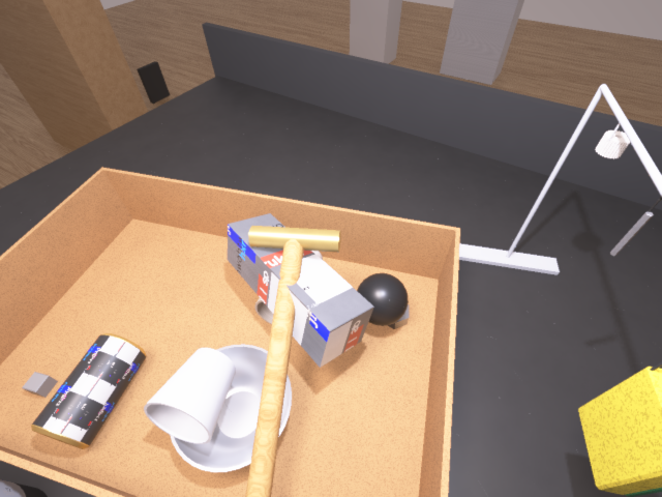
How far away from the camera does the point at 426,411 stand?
0.446 meters

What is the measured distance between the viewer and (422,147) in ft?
2.753

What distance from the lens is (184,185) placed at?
57.9cm

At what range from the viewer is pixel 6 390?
477 millimetres

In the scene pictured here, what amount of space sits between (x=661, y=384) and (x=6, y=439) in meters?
0.677

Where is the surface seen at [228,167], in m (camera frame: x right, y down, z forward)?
(-0.235, -0.185, 0.803)

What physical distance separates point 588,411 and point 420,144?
0.664 metres

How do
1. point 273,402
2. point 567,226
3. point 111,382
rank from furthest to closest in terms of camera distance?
point 567,226, point 111,382, point 273,402

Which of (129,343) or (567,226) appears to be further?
(567,226)

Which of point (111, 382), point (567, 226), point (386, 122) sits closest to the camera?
point (111, 382)

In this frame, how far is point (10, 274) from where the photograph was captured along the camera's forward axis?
491 millimetres

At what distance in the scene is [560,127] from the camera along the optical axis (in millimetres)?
688

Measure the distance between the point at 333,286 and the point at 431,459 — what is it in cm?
20.5

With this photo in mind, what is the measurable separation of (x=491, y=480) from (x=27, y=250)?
68.2 cm

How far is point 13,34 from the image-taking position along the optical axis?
1578 mm

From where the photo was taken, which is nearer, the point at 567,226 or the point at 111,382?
the point at 111,382

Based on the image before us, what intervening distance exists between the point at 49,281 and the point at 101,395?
24.3 centimetres

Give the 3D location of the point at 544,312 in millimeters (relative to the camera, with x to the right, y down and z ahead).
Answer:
(329, 98, 542)

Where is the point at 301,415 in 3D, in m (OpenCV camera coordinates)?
(-0.038, 0.213, 0.448)

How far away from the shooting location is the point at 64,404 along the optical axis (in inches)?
15.73

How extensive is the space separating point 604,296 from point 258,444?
22.07 inches

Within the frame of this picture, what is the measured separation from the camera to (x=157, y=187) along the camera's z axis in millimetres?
601

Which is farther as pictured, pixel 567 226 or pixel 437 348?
pixel 567 226
